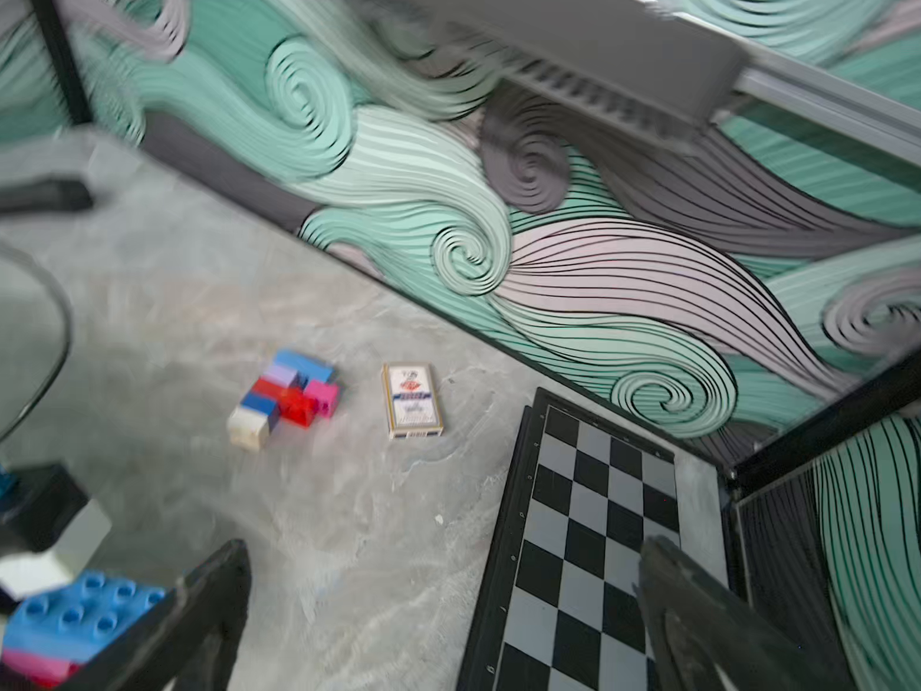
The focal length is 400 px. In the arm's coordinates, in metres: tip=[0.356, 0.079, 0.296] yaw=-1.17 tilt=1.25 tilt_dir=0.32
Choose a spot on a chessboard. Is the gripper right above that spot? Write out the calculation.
Chessboard: at (559, 635)
Where the gripper would land: (344, 687)
Gap right in the picture ≈ 0.167 m
Gap up in the picture ≈ 0.032 m
Picture right, in the arm's axes = (cos(yaw), sin(yaw)) = (cos(-1.17), sin(-1.17)) = (0.390, -0.921)
Picture up, in the arm's axes = (-sin(yaw), cos(yaw)) = (0.921, 0.390)
Move = gap right × picture right + gap up × picture up = 0.167 × (0.390, -0.921) + 0.032 × (0.921, 0.390) = (0.095, -0.141) m
Goal = tip + move = (0.356, 0.079) + (0.095, -0.141) = (0.451, -0.062) m
Length of the move = √(0.095² + (-0.141)²) = 0.170 m
Lined up (within 0.02 m)? 0.170 ≥ 0.02, so no
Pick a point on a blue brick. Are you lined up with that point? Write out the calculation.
Blue brick: at (64, 623)
Where the gripper would land: (344, 687)
Gap right in the picture ≈ -0.159 m
Gap up in the picture ≈ 0.013 m
Picture right, in the arm's axes = (cos(yaw), sin(yaw)) = (cos(-1.17), sin(-1.17)) = (0.390, -0.921)
Picture up, in the arm's axes = (-sin(yaw), cos(yaw)) = (0.921, 0.390)
Move = gap right × picture right + gap up × picture up = -0.159 × (0.390, -0.921) + 0.013 × (0.921, 0.390) = (-0.050, 0.152) m
Goal = tip + move = (0.356, 0.079) + (-0.050, 0.152) = (0.306, 0.231) m
Length of the move = √((-0.050)² + 0.152²) = 0.160 m
Lined up (within 0.02 m)? 0.160 ≥ 0.02, so no
